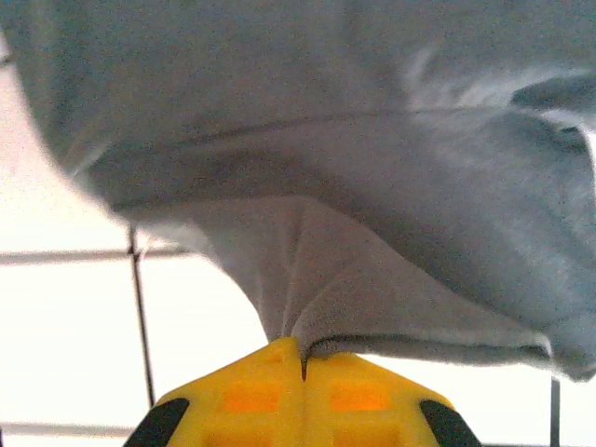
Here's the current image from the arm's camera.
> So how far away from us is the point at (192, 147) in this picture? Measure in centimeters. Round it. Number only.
17
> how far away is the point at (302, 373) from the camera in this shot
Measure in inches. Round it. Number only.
3
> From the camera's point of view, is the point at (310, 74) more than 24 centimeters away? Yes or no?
No.
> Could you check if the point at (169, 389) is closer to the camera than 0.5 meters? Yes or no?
Yes.
